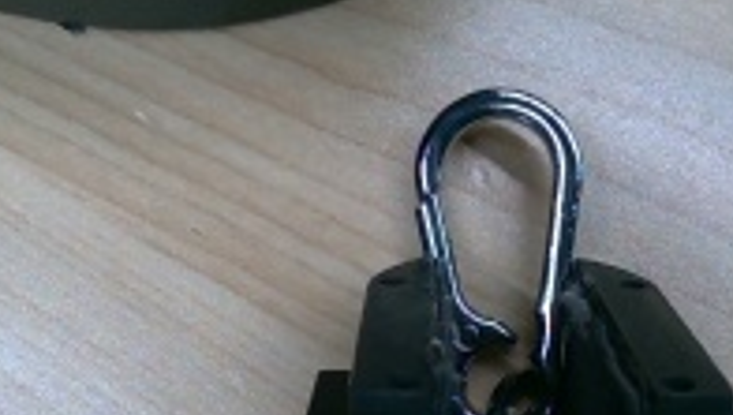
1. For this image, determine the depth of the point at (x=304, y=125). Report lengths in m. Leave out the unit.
0.116
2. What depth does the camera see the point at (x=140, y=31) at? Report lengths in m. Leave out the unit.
0.118
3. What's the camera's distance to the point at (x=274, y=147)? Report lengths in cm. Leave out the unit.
11.5
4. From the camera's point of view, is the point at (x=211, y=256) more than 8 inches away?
No
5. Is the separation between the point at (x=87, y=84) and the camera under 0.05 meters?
No
